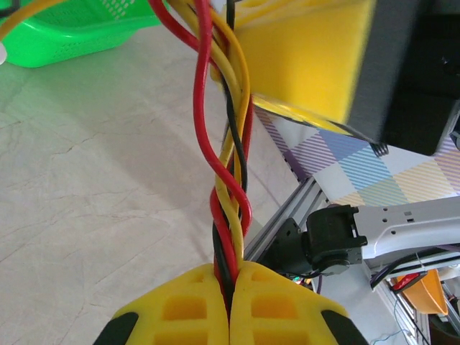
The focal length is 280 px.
The gripper tips — how far from the green basket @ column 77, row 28?
11.7 in
